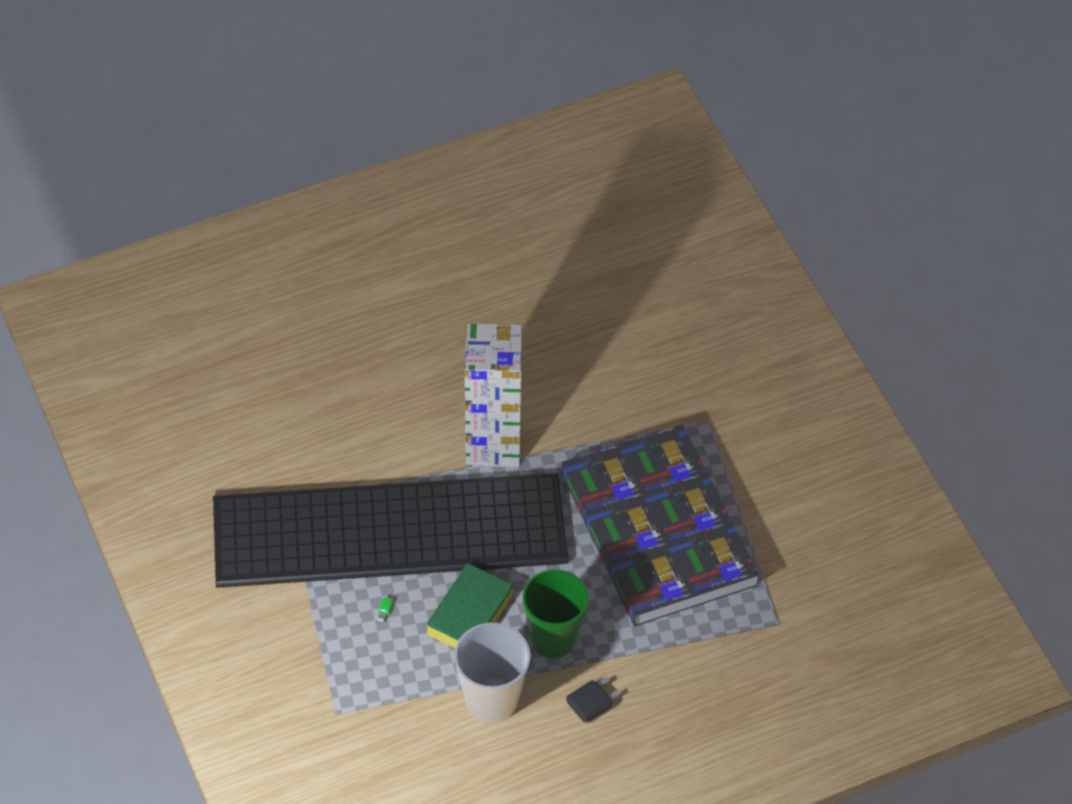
**Question:** Depth of the keyboard @ column 388, row 530 from the viewer?
**Answer:** about 3.52 m

**Question:** What's the difference between how far the point at column 933, row 42 is and how far the book @ column 658, row 524 is from the camera?
**Answer:** about 1.41 m

**Question:** Along the viewing direction, how far away is the box @ column 493, row 394?
**Answer:** about 3.47 m

**Question:** How far does the camera sit from the point at column 396, row 485?
**Answer:** about 3.56 m

**Question:** how far is the book @ column 658, row 524 from the keyboard @ column 388, row 530 in real life
**Answer:** about 0.34 m

